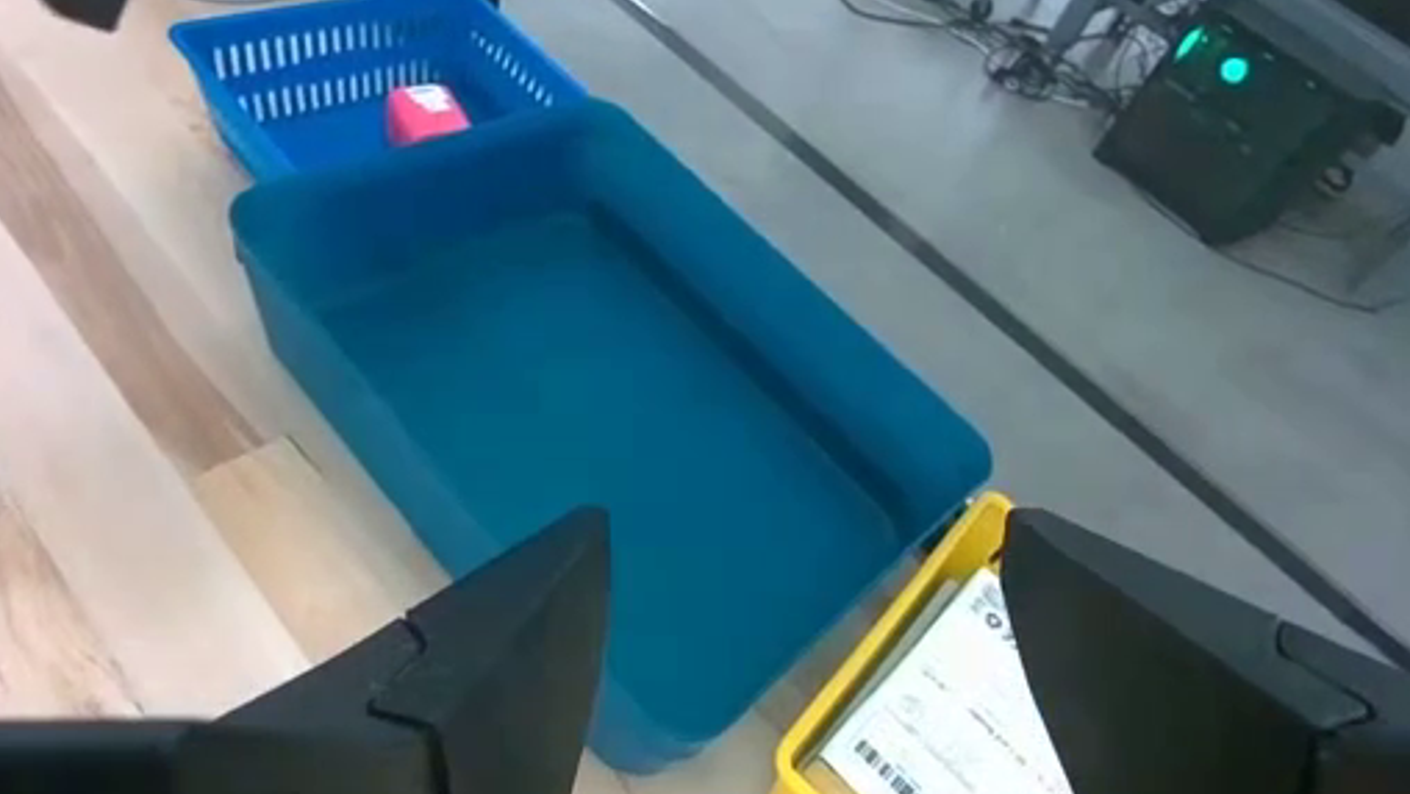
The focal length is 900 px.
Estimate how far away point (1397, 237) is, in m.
2.73
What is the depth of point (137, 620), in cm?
28.7
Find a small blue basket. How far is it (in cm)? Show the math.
Location: (348, 70)
Endpoints: (206, 102), (537, 47)
Size in the image = sqrt((537 - 206)^2 + (102 - 47)^2) = 336 px
True size: about 15.5 cm
Depth = focal length * true size / size in the image = 900 * 15.5 / 336 = 41.5 cm
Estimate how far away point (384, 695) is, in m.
0.06
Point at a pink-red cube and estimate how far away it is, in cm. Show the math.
Location: (420, 115)
Endpoints: (385, 119), (458, 104)
Size in the image = sqrt((458 - 385)^2 + (119 - 104)^2) = 75 px
True size: about 3.5 cm
Depth = focal length * true size / size in the image = 900 * 3.5 / 75 = 42.0 cm
